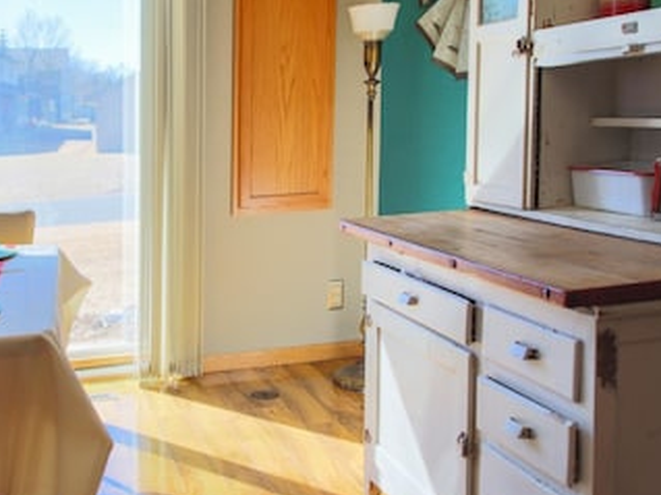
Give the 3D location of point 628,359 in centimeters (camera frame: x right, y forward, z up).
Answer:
(54, 180, -20)

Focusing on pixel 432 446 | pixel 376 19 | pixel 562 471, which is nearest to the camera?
pixel 562 471

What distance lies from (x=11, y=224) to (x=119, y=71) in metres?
1.29

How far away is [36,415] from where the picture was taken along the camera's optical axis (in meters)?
1.85

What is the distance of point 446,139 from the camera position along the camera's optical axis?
394cm

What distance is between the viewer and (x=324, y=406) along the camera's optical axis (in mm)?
3962

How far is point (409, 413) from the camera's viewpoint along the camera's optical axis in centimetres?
257

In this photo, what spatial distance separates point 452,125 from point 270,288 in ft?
3.85

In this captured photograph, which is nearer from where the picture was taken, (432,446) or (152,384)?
(432,446)

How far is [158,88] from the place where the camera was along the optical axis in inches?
162

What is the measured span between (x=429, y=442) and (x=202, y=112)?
2.18 metres

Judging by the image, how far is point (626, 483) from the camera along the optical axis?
184cm

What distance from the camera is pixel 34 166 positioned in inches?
165

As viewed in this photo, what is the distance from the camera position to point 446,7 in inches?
153

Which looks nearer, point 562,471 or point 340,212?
point 562,471

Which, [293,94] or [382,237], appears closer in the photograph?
[382,237]

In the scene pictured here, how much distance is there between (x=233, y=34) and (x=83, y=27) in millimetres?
642

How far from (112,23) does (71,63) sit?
25 centimetres

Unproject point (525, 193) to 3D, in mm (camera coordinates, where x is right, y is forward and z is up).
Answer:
(524, 2671, 146)

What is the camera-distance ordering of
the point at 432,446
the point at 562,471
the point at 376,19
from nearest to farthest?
the point at 562,471
the point at 432,446
the point at 376,19

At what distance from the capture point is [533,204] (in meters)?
2.67

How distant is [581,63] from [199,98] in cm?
205

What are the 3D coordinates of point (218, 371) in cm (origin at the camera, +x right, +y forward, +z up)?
(-51, 443, -56)
